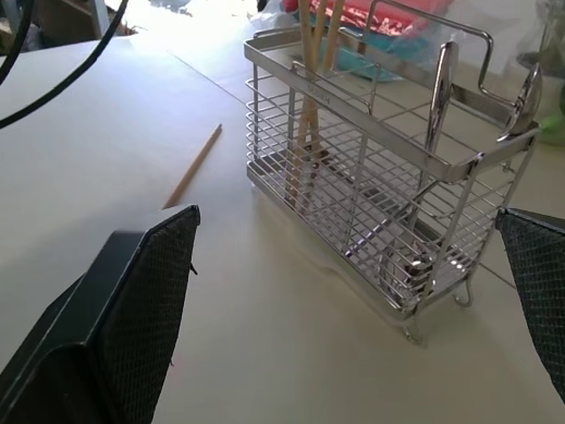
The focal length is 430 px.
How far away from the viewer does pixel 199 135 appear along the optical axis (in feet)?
1.582

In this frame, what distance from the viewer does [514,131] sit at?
234 mm

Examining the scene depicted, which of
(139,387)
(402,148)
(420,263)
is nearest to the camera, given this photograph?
(139,387)

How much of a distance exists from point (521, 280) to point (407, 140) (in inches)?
5.17

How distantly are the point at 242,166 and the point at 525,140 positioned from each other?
0.874ft

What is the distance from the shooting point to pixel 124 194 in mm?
397

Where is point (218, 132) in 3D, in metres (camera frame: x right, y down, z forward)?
(-0.073, -0.091, 0.489)

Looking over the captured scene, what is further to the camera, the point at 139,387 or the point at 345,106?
the point at 345,106

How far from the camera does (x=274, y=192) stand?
38.5 cm

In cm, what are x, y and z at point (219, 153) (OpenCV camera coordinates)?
(-6.7, -6.3, 45.7)

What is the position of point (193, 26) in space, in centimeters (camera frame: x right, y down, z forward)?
(-16.5, -34.4, 78.0)

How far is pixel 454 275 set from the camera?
1.014 ft

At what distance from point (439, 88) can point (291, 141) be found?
12.6 centimetres

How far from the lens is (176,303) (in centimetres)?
8.7

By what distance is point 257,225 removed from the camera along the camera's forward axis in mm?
371

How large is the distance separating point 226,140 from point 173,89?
0.514ft

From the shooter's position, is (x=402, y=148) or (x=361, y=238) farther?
(x=361, y=238)

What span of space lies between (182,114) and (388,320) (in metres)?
0.353

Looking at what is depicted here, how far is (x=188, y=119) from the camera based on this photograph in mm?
512

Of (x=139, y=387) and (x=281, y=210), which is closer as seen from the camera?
(x=139, y=387)

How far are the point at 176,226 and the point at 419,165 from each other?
0.512ft

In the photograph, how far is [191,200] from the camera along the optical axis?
39.4 cm

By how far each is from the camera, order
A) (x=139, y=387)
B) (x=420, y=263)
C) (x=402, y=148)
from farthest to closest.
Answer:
(x=420, y=263)
(x=402, y=148)
(x=139, y=387)
